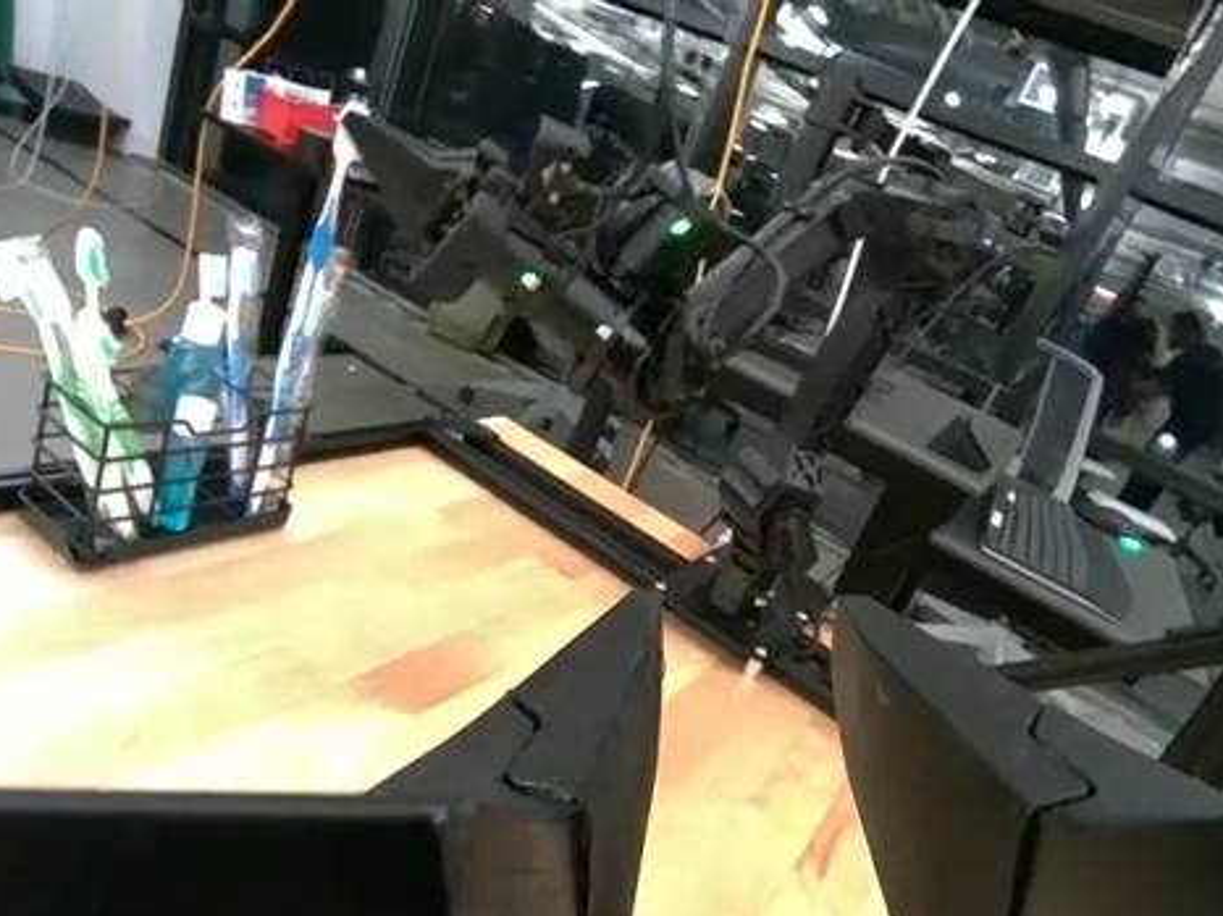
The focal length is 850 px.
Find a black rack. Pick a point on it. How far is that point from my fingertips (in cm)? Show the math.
Where the fingertips would meet: at (745, 629), depth ≈ 11.0 cm
Black rack: at (95, 515), depth ≈ 52.4 cm
Ahead = object depth − fingertip depth = 52.4 − 11.0 = 41.4 cm
Right of the fingertips ≈ -36.6 cm
Down from the fingertips ≈ 0.3 cm
Straight-line distance = √(ahead² + right² + down²) = √(41.4² + (-36.6)² + 0.3²) = 55.3 cm
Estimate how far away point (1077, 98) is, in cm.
314.3
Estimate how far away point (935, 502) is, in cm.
108.7
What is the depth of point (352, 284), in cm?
416.3
